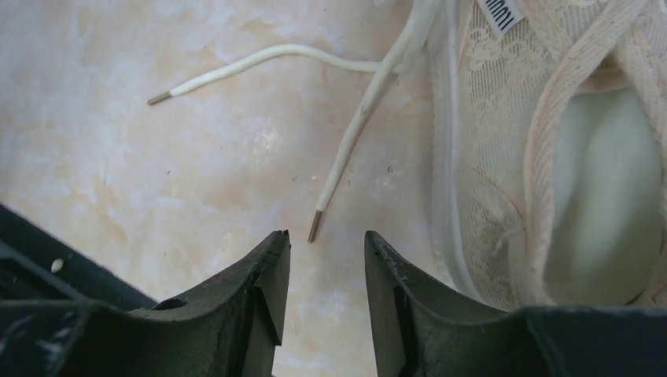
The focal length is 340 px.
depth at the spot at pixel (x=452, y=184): 123 millimetres
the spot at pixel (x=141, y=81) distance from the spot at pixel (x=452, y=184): 202 millimetres
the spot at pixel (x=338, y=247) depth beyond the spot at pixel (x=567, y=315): 152 millimetres
